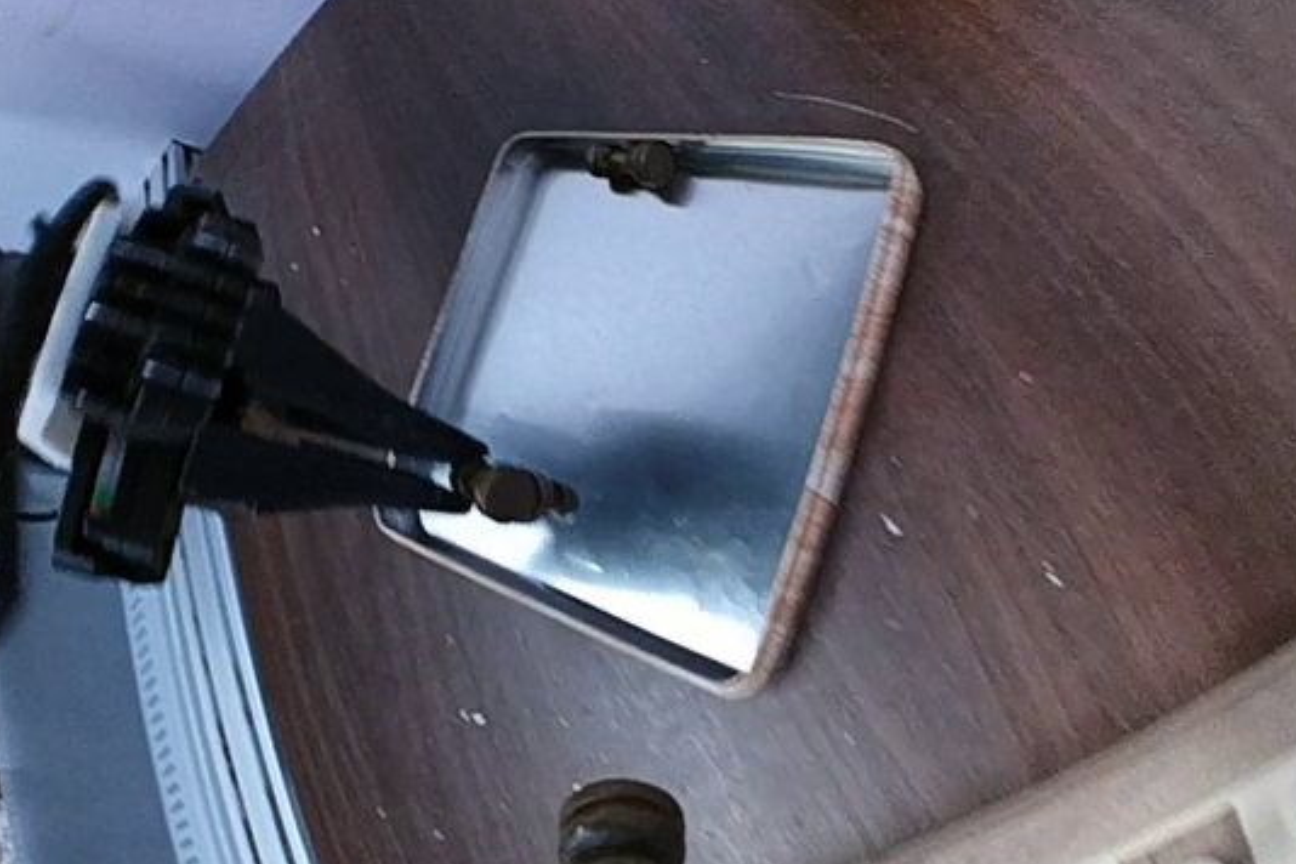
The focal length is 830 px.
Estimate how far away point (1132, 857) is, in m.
0.150
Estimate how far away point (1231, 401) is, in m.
0.169
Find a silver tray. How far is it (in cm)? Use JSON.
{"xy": [671, 353], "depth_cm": 26.5}
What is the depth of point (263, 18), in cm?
48.8
